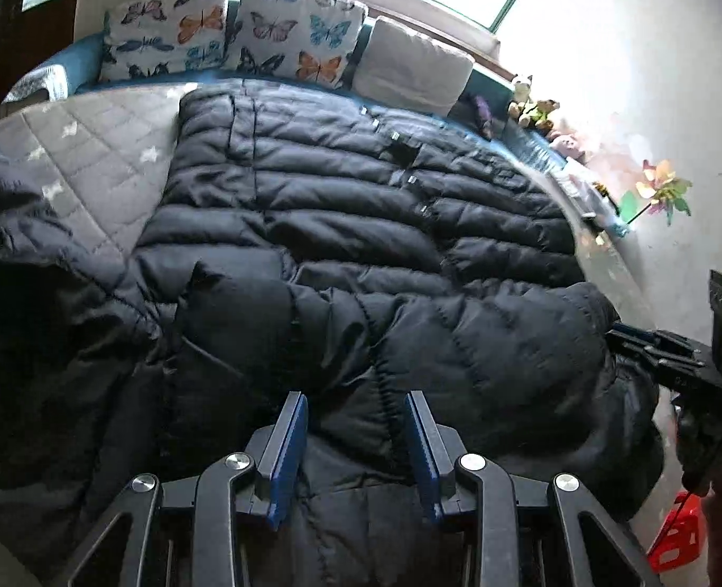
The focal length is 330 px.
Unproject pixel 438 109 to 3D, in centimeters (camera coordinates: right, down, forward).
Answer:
(44.9, -106.2, 162.2)

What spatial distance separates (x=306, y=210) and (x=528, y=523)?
0.204 metres

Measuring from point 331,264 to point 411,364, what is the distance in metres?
0.077

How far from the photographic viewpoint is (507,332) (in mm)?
174

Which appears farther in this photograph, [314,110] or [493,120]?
[493,120]

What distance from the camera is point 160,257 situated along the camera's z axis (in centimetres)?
14.3

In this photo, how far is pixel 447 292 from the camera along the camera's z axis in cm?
22.5

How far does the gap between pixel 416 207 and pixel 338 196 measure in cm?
7.6

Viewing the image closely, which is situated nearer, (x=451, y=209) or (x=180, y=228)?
(x=180, y=228)

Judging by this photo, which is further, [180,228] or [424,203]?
[424,203]

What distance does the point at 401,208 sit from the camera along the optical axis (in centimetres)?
25.4

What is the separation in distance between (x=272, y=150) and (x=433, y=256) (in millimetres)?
151

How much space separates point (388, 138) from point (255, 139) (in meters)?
0.148

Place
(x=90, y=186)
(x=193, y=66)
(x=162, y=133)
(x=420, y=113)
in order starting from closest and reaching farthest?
(x=90, y=186) → (x=162, y=133) → (x=193, y=66) → (x=420, y=113)

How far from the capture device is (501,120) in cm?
189.0

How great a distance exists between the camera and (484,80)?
5.473ft

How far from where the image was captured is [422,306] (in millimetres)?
170

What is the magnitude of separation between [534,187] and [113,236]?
466 mm

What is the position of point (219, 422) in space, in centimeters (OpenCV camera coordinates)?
(-5.4, 4.8, 10.8)

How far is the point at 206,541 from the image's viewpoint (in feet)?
0.145

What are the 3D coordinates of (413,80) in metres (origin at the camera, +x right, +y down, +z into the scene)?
(0.287, -1.159, 1.471)

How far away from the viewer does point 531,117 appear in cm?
172.0

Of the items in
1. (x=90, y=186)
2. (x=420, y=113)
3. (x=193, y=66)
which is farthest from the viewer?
(x=420, y=113)
